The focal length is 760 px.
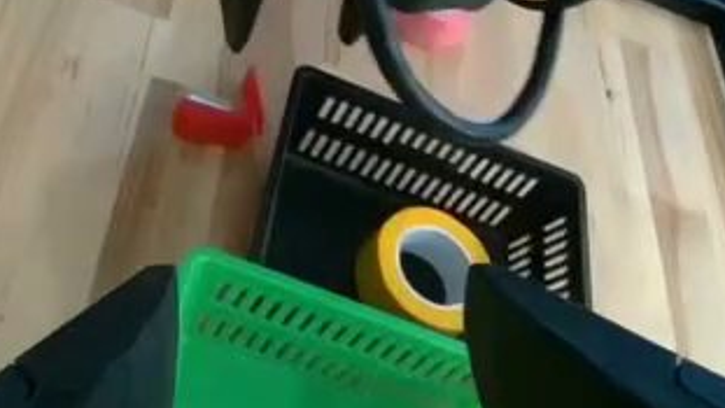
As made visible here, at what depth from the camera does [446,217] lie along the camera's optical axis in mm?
376

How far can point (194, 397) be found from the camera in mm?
304

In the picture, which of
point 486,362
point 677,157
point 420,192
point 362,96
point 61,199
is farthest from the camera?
point 677,157

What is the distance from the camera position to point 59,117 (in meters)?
0.339

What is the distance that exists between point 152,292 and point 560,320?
0.159ft

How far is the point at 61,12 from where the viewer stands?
1.204ft

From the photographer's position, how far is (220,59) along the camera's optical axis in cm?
39.8

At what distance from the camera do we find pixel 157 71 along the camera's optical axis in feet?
1.235

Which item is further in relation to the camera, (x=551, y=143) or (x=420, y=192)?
(x=551, y=143)

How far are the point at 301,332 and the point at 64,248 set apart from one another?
0.108 m

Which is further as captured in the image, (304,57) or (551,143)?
(551,143)

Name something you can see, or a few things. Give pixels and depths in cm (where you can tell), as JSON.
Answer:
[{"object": "pink tape roll", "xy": [437, 29]}, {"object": "yellow tape roll", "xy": [427, 262], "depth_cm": 38.3}, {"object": "red staple remover", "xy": [217, 113], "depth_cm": 36.0}]

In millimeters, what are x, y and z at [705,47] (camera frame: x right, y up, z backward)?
(260, 121, -610)

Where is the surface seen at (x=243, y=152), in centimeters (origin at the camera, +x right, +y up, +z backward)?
(-6.1, 2.6, -37.7)

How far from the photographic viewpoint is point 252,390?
12.45 inches

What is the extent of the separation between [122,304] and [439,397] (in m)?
0.259

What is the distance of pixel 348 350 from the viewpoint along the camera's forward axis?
0.311 metres

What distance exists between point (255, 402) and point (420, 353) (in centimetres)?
7.1
